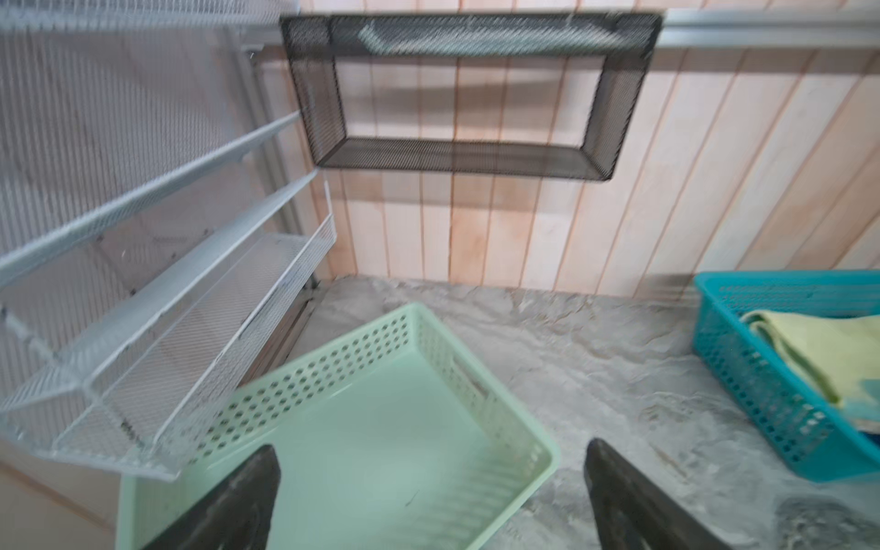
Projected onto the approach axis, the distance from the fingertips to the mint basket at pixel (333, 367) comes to 10 inches.
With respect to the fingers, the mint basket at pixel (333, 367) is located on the left.
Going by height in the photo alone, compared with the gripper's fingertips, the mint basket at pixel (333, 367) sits higher.
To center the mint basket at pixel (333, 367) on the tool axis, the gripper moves 5 inches left and 7 inches down.
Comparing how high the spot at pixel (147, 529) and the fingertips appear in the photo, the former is lower.
